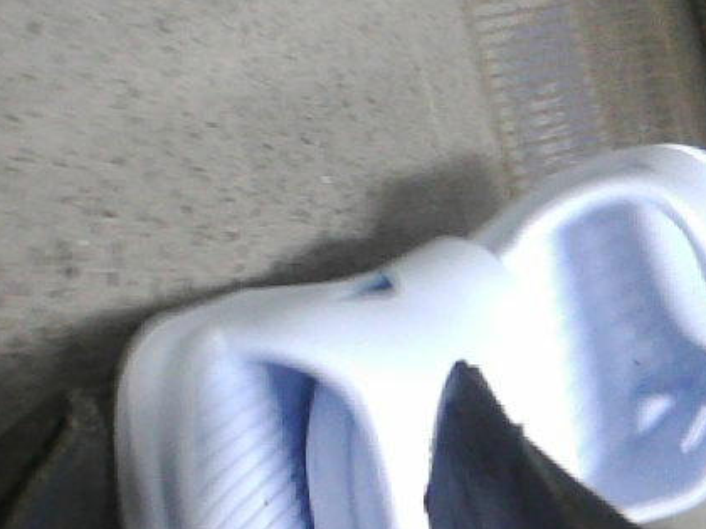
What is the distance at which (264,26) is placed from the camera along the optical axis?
0.821 feet

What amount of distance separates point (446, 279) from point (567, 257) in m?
0.065

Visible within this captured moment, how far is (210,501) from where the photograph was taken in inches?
5.96

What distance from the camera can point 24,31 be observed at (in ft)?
0.550

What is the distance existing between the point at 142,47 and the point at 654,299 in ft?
0.549

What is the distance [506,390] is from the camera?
0.185 m

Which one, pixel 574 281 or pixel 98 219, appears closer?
pixel 98 219

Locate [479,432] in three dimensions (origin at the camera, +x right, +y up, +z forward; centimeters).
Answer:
(1.6, -2.1, 10.5)

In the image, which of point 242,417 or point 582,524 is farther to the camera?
point 242,417

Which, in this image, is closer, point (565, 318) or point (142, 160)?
point (142, 160)

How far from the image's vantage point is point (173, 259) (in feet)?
0.629

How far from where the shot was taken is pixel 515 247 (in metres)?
0.231

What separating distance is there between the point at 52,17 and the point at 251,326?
81mm

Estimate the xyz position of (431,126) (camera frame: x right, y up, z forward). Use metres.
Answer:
(0.032, 0.057, 0.346)

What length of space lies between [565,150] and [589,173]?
0.923 ft

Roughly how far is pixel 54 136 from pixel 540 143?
35.4 centimetres

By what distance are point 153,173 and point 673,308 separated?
0.163 metres

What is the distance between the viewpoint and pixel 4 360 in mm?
147

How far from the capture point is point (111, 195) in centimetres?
17.9

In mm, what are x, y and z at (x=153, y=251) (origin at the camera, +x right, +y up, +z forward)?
(-46, 3, 186)

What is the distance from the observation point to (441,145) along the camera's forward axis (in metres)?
0.350

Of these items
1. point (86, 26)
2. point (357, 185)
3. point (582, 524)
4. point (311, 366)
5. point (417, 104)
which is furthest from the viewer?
point (417, 104)

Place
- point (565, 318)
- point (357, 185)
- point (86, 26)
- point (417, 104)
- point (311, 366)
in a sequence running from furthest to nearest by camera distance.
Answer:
point (417, 104)
point (357, 185)
point (565, 318)
point (86, 26)
point (311, 366)
